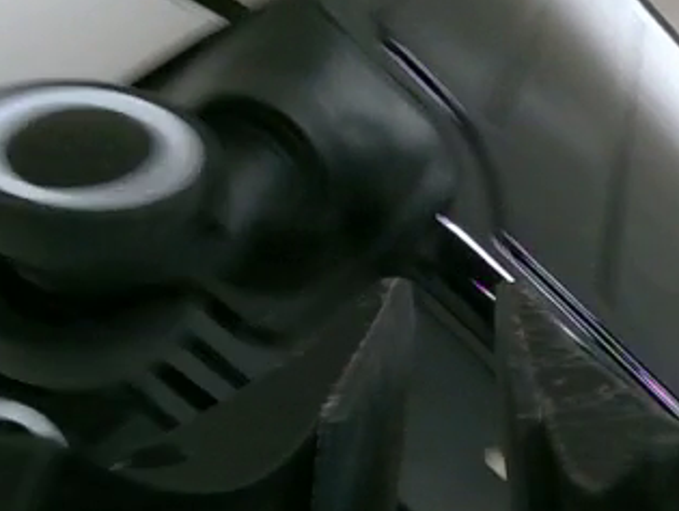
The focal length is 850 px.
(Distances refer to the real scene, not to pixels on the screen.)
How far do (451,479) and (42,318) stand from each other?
4.96 inches

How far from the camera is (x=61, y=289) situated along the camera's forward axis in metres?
0.21

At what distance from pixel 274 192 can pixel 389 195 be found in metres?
0.03

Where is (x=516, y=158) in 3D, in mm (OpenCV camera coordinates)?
(57, -31, 264)

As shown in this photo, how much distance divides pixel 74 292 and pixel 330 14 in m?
0.10

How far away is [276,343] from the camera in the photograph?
0.24 metres

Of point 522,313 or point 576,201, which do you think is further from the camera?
point 576,201

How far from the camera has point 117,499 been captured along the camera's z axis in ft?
0.14

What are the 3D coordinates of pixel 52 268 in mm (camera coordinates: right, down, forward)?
(-63, 2, 203)

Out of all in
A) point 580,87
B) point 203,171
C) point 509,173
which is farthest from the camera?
point 580,87

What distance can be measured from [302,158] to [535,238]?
0.249 feet

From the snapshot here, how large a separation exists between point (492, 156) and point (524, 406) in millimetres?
173

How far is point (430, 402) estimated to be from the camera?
24.6 cm

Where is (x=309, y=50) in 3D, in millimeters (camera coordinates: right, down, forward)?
(-8, -55, 229)

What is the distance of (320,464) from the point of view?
0.239 ft

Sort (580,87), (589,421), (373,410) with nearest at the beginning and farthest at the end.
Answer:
(589,421)
(373,410)
(580,87)

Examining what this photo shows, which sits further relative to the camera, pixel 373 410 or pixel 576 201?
pixel 576 201

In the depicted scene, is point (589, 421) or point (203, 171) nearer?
point (589, 421)

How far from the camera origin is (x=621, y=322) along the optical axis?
256mm

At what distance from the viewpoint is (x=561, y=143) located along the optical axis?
29.2 cm

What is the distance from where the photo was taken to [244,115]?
0.22 meters

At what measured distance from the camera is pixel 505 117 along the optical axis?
0.27 meters

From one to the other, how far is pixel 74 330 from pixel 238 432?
14.7 centimetres
